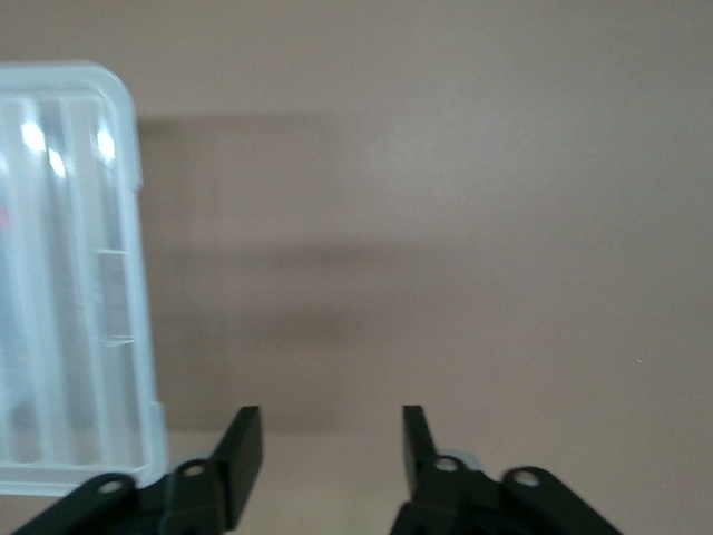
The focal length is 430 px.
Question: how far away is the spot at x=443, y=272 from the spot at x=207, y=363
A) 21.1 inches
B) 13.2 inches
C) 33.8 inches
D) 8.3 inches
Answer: B)

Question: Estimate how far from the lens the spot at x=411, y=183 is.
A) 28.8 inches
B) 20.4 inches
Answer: B)

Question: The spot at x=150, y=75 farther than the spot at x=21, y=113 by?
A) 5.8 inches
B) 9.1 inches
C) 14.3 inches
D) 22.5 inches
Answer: A)

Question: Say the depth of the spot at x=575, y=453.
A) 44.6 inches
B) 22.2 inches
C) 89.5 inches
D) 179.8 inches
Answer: B)

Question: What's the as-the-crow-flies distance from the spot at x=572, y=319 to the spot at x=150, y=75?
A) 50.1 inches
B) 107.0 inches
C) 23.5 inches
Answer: C)

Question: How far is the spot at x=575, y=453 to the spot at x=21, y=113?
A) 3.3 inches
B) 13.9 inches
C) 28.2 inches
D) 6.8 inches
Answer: C)

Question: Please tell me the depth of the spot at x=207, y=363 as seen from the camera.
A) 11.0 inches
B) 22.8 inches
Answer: B)

